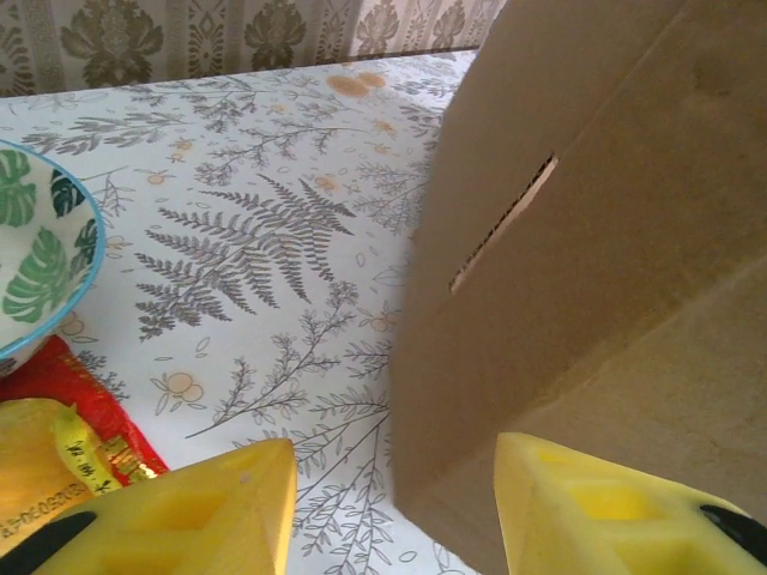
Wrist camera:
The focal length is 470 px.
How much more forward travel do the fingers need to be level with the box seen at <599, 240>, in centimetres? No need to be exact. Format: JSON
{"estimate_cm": 4}
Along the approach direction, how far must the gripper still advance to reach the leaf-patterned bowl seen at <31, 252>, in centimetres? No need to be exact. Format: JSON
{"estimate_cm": 11}
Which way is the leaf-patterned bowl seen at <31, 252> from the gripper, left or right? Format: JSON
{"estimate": "left"}
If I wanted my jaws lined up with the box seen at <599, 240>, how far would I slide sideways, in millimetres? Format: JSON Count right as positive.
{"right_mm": 52}
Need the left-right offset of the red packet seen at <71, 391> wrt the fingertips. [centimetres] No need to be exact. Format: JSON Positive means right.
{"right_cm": -12}
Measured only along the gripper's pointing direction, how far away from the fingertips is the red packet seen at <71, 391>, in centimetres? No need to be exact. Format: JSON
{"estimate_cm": 7}
